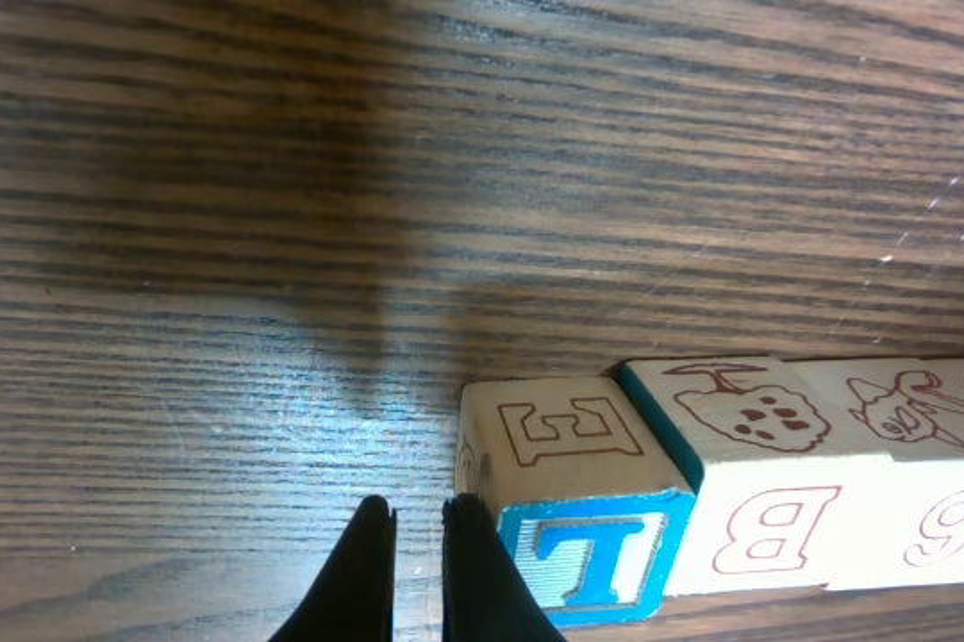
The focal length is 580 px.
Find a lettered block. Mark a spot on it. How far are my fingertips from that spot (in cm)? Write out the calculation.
Where the fingertips would meet: pixel (405, 527), depth: about 9.5 cm
Lettered block: pixel (573, 475), depth: about 8.7 cm
Ahead = object depth - fingertip depth = 8.7 - 9.5 = -0.8 cm
Right of the fingertips: about 2.5 cm
Down from the fingertips: about -1.1 cm
Total distance = sqrt(ahead^2 + right^2 + down^2) = sqrt((-0.8)^2 + 2.5^2 + (-1.1)^2) = 2.8 cm
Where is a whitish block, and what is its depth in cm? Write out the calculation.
Pixel: (911, 400)
Edges: (886, 359), (893, 585)
Size in pixels = sqrt((893 - 886)^2 + (585 - 359)^2) = 226 px
Physical size: about 4.1 cm
Distance = focal length * physical size / size in pixels = 580 * 4.1 / 226 = 10.5 cm
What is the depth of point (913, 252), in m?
0.102
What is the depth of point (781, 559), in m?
0.092
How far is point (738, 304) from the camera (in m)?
0.104
